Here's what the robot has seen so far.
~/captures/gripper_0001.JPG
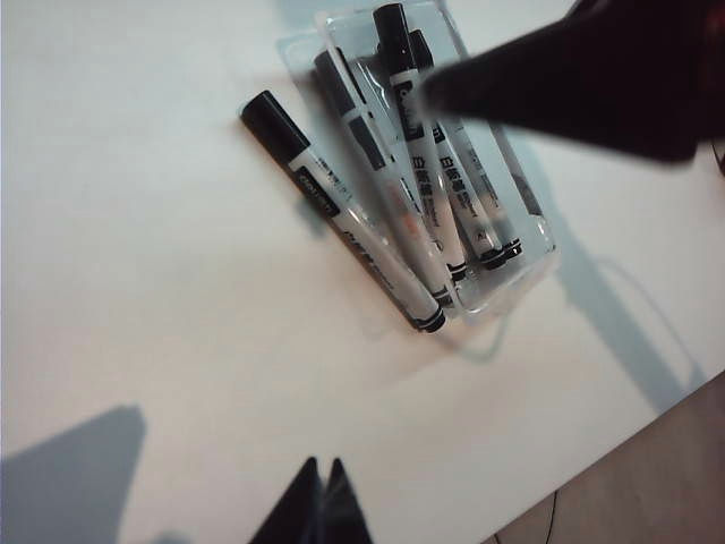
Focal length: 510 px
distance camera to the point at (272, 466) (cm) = 21.5
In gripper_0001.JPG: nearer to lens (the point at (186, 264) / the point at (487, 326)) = point at (186, 264)
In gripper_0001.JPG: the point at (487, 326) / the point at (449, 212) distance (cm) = 7.5
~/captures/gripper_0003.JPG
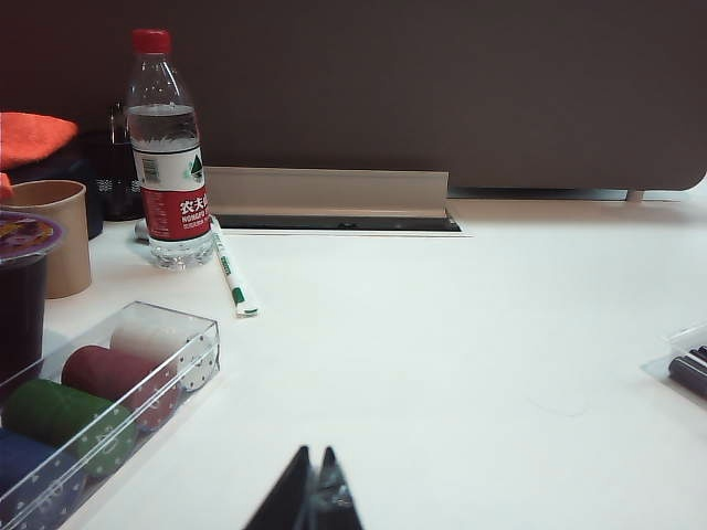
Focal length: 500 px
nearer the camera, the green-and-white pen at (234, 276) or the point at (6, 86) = green-and-white pen at (234, 276)
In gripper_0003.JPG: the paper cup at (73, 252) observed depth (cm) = 46.3
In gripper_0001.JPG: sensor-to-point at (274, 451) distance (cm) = 21.7
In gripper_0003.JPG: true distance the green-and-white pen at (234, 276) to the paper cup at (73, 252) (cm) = 14.5
